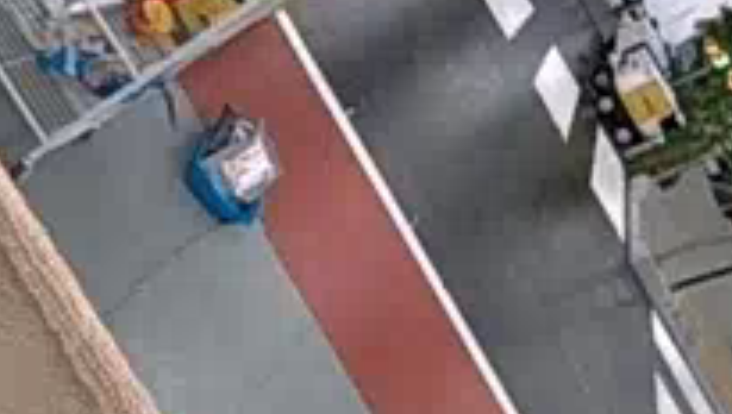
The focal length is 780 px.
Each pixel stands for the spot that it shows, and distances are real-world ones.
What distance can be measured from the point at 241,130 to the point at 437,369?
1177 mm

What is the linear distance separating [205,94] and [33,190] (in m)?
0.820

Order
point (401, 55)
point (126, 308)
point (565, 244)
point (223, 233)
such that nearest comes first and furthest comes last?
point (126, 308), point (223, 233), point (401, 55), point (565, 244)

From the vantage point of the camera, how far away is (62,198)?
1601 millimetres

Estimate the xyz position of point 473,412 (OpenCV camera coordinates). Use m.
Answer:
(0.358, 0.719, 2.906)

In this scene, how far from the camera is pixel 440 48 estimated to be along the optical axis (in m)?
4.632

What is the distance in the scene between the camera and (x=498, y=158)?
4612 mm

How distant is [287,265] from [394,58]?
188.4 cm

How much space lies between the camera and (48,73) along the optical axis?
5.155 feet

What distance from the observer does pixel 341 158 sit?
9.477 ft

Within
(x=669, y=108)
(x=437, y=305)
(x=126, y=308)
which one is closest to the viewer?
(x=126, y=308)

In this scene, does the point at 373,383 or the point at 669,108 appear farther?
the point at 669,108

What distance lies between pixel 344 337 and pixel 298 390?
343 mm

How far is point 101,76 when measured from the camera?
1.512m

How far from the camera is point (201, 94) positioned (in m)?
2.259

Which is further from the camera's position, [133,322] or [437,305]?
[437,305]

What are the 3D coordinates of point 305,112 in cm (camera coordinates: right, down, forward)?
(-22.6, -34.3, 278.4)

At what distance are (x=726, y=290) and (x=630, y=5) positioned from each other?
3.754 meters

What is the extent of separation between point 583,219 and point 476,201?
1.938m

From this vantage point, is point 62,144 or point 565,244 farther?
point 565,244

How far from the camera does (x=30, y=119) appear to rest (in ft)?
5.004

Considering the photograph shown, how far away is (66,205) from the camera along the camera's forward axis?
1609 mm

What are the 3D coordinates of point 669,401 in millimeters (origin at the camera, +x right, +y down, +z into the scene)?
(1875, 1216, 5411)
